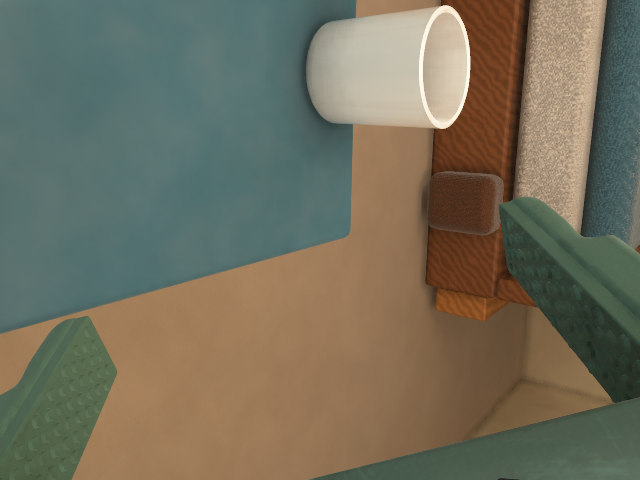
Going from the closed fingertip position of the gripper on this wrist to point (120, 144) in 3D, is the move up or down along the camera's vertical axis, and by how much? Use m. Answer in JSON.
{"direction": "up", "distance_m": 0.062}

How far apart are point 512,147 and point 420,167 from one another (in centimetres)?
39.2

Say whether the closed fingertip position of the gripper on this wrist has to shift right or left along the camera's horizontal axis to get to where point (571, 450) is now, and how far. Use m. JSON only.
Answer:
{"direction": "right", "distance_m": 0.031}

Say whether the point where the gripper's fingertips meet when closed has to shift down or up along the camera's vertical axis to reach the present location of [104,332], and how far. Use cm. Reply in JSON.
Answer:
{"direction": "down", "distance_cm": 20.0}

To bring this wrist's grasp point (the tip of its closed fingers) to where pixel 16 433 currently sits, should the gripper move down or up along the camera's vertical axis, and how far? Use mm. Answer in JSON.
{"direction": "down", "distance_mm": 24}

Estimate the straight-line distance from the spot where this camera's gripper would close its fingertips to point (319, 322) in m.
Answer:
1.881

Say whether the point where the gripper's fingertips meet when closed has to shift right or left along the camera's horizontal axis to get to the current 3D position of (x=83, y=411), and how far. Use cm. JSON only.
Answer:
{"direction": "left", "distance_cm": 5.1}

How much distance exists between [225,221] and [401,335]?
229.1 centimetres

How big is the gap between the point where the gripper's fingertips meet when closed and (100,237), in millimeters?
167

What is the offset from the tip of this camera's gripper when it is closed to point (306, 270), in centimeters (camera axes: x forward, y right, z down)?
(175.5, -4.0, 8.9)

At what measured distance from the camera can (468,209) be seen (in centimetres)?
232.0

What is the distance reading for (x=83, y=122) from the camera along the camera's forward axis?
266 mm

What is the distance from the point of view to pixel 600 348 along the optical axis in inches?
4.03

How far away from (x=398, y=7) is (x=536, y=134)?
746 mm

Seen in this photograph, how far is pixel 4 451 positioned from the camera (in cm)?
10.6

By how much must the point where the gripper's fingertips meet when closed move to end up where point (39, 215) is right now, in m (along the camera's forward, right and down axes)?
(0.103, -0.121, -0.025)

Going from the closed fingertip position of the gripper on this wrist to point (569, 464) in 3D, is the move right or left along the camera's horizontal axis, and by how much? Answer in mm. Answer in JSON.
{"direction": "right", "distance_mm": 31}

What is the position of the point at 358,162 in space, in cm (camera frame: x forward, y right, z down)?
(207.3, 14.1, -28.5)

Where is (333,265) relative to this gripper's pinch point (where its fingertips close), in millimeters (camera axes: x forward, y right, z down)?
(1882, 54, 78)

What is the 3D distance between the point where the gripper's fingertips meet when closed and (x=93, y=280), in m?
0.169
